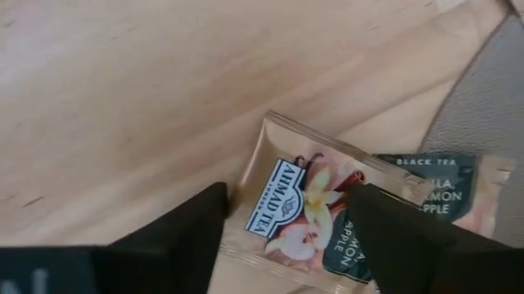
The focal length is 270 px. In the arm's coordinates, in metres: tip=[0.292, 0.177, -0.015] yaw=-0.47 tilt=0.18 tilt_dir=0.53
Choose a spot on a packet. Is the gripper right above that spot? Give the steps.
Packet: pixel (290, 236)
Going straight down, the gripper lands at: (288, 195)
Gap right in the picture: about 0.001 m
Gap up in the picture: about -0.017 m
Picture right, in the arm's axes = (cos(yaw), sin(yaw)) = (cos(-0.47), sin(-0.47)) = (0.892, -0.453)
Picture up, in the arm's axes = (-sin(yaw), cos(yaw)) = (0.453, 0.892)
Move = gap right * picture right + gap up * picture up = 0.001 * (0.892, -0.453) + (-0.017) * (0.453, 0.892) = (-0.007, -0.016) m
New position = tip + move = (0.292, 0.177) + (-0.007, -0.016) = (0.285, 0.161) m
Distance to move = sqrt((-0.007)^2 + (-0.016)^2) = 0.017 m
Lined up (within 0.02 m)? 0.017 < 0.02, so yes
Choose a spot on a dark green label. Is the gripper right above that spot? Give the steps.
Dark green label: pixel (345, 258)
Going straight down, the gripper lands at: (288, 195)
Gap right in the picture: about 0.024 m
Gap up in the picture: about -0.028 m
Picture right, in the arm's axes = (cos(yaw), sin(yaw)) = (cos(-0.47), sin(-0.47)) = (0.892, -0.453)
Picture up, in the arm's axes = (-sin(yaw), cos(yaw)) = (0.453, 0.892)
Move = gap right * picture right + gap up * picture up = 0.024 * (0.892, -0.453) + (-0.028) * (0.453, 0.892) = (0.009, -0.036) m
New position = tip + move = (0.292, 0.177) + (0.009, -0.036) = (0.301, 0.141) m
Distance to move = sqrt(0.009^2 + (-0.036)^2) = 0.037 m
Lined up (within 0.02 m)? 0.037 >= 0.02, so no
